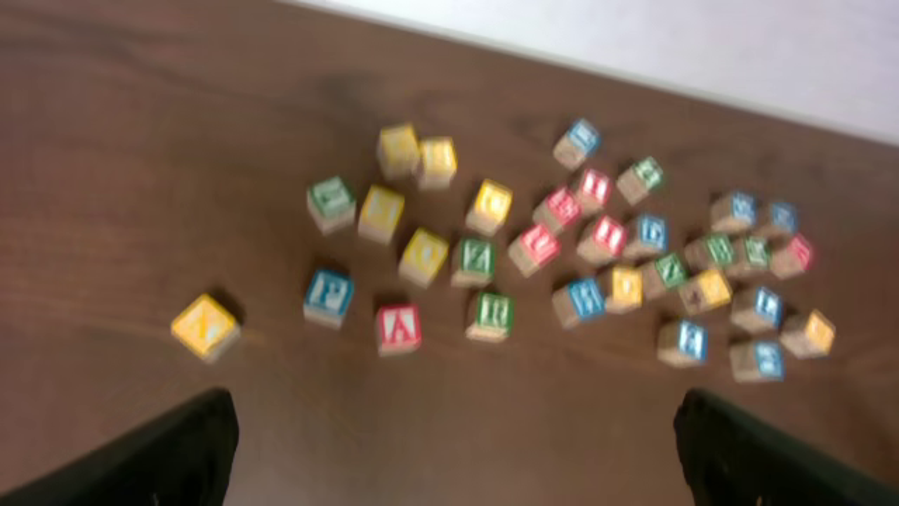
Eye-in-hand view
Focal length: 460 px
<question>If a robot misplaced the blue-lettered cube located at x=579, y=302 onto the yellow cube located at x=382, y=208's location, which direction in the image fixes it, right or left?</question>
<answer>Right</answer>
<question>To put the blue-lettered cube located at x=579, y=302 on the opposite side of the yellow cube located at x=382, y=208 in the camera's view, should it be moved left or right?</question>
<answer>Left</answer>
